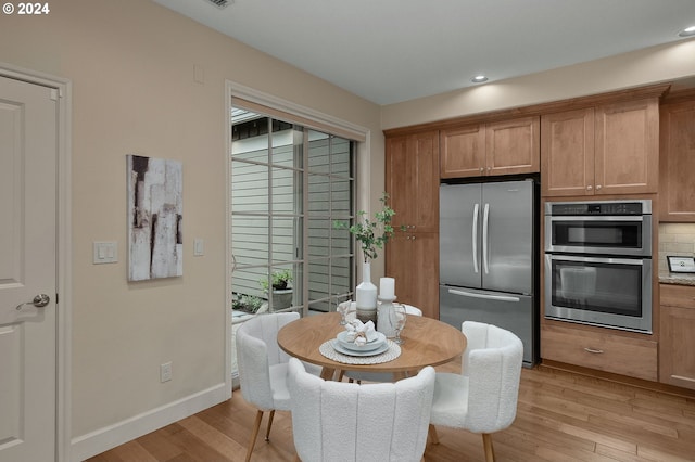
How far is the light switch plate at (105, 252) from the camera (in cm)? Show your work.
Opposite edges: (93, 252), (118, 252)
Physical span ≈ 14.4 cm
Span in the image = 118 - 93 = 25 px
Focal length ≈ 390 px
Depth = focal length × physical span / span in the image = 390 × 14.4 / 25 = 224.6 cm
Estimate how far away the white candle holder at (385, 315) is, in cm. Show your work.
Opposite edges: (386, 299), (387, 338)
Physical span ≈ 20.5 cm
Span in the image = √((387 - 386)² + (338 - 299)²) = 39 px
Depth = focal length × physical span / span in the image = 390 × 20.5 / 39 = 205.0 cm
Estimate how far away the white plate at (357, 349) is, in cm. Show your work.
Opposite edges: (333, 347), (388, 348)
Physical span ≈ 25.5 cm
Span in the image = √((388 - 333)² + (348 - 347)²) = 55 px
Depth = focal length × physical span / span in the image = 390 × 25.5 / 55 = 180.8 cm
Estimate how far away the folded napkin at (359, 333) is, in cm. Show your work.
Opposite edges: (347, 332), (378, 332)
Physical span ≈ 14.7 cm
Span in the image = 378 - 347 = 31 px
Depth = focal length × physical span / span in the image = 390 × 14.7 / 31 = 184.9 cm
